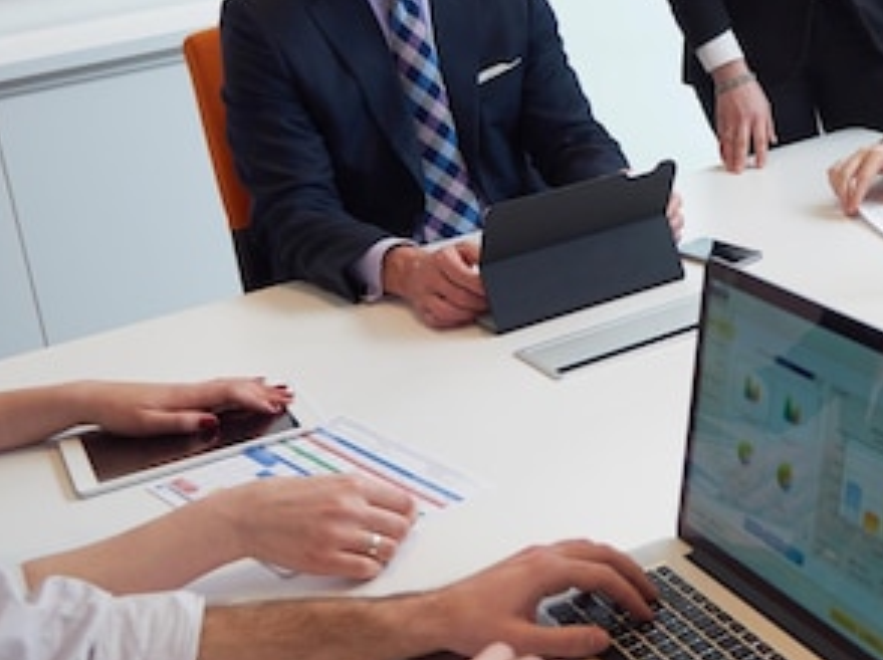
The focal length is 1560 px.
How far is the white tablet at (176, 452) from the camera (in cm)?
169.2
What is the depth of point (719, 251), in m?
2.045
